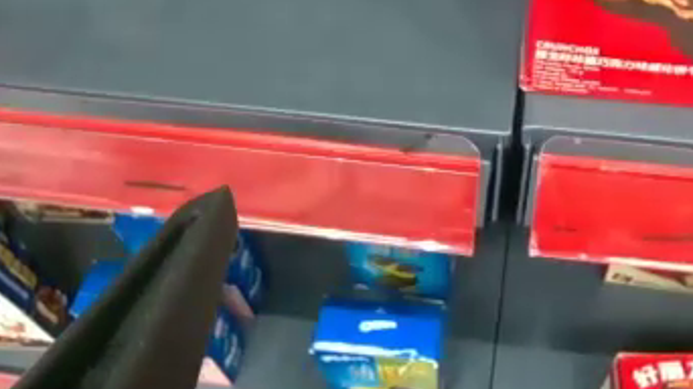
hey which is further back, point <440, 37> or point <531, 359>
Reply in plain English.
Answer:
I'd go with point <531, 359>.
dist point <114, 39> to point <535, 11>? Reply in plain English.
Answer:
About 0.164 meters.
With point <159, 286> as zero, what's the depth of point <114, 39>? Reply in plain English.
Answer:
That's about 0.175 meters.
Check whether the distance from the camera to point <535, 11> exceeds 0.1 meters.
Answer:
yes
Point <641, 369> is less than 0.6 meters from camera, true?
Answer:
yes
